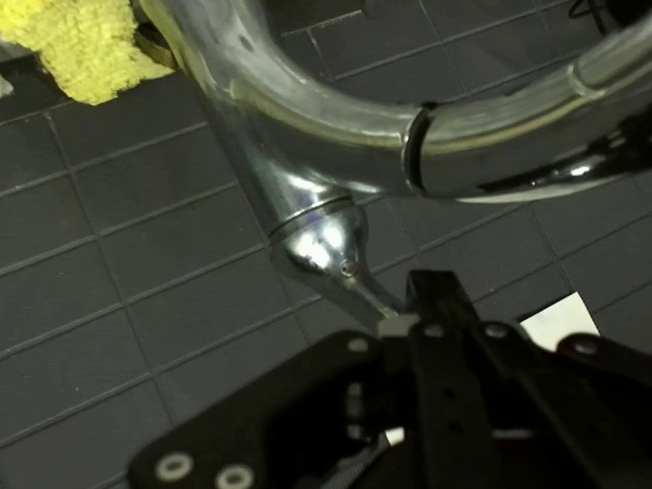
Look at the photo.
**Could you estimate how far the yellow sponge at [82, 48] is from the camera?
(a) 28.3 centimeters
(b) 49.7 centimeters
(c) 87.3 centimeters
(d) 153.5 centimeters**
a

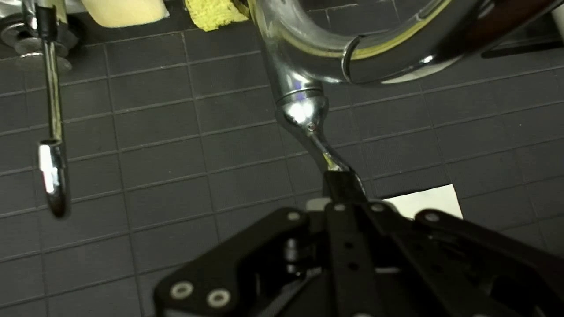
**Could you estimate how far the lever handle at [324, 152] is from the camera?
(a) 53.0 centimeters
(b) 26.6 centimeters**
b

